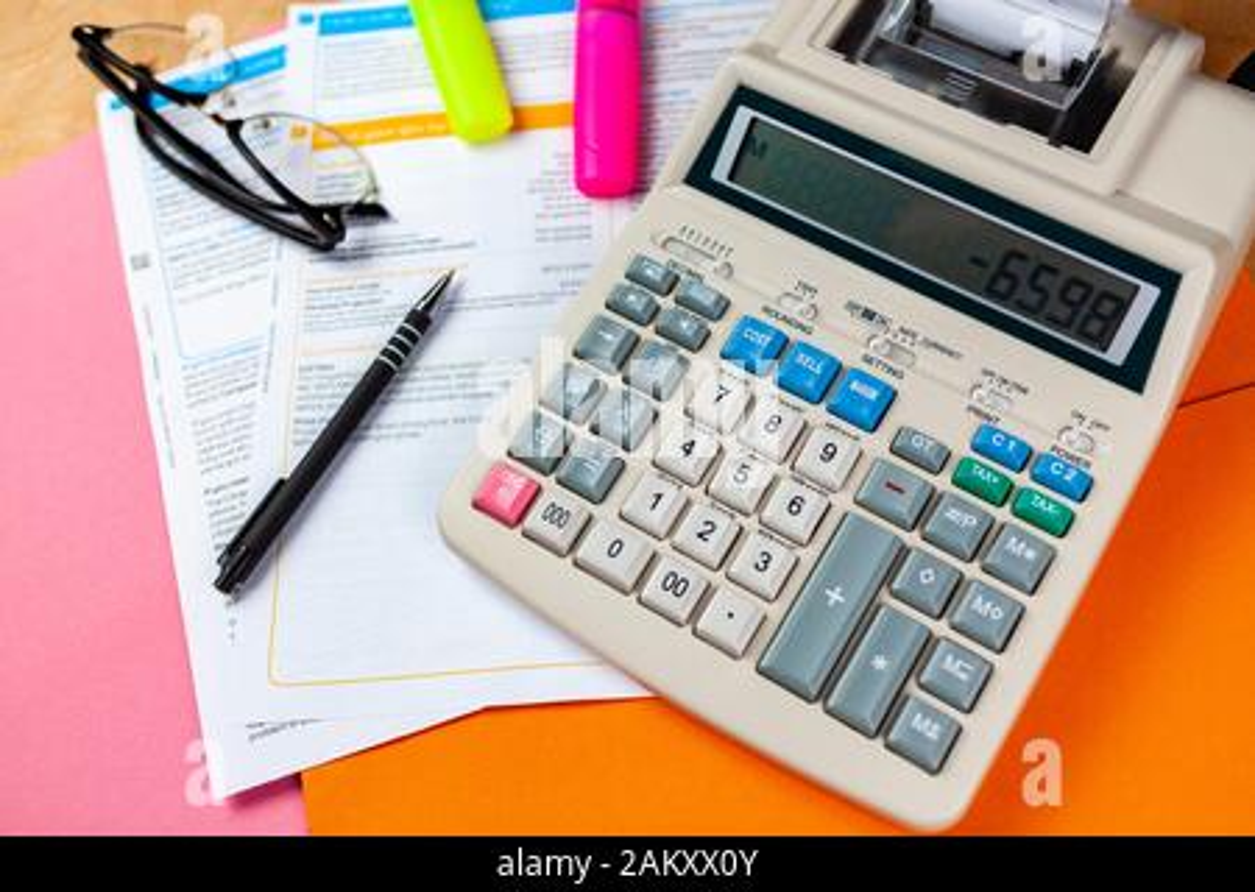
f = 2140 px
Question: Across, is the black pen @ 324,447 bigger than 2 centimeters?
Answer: no

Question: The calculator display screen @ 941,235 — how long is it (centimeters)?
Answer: 16.3 centimeters

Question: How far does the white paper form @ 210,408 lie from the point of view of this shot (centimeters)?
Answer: 77.4 centimeters

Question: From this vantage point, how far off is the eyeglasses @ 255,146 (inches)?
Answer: 32.5 inches

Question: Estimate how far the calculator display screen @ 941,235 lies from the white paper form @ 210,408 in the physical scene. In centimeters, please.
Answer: 26.9 centimeters

